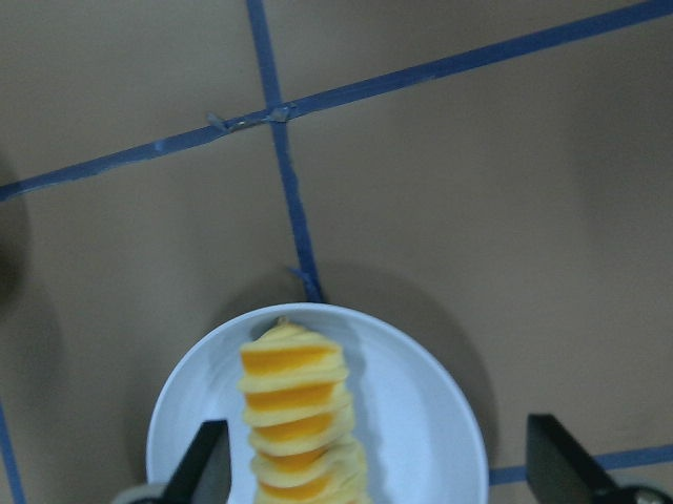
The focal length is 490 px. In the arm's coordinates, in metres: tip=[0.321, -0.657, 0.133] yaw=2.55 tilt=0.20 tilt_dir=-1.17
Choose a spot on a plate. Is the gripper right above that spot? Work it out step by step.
Plate: pixel (416, 429)
Going straight down, the gripper lands at: (395, 353)
Offset right in the picture ≈ 0.010 m
Offset up in the picture ≈ -0.050 m
Picture right, in the arm's axes = (cos(yaw), sin(yaw)) = (cos(2.55), sin(2.55)) = (-0.830, 0.558)
Picture up, in the arm's axes = (-sin(yaw), cos(yaw)) = (-0.558, -0.830)
Move = offset right × picture right + offset up × picture up = 0.010 × (-0.830, 0.558) + (-0.050) × (-0.558, -0.830) = (0.020, 0.047) m
Goal = tip + move = (0.321, -0.657) + (0.020, 0.047) = (0.341, -0.610) m
Distance to move = √(0.020² + 0.047²) = 0.051 m
Lined up (within 0.02 m)? 0.051 ≥ 0.02, so no
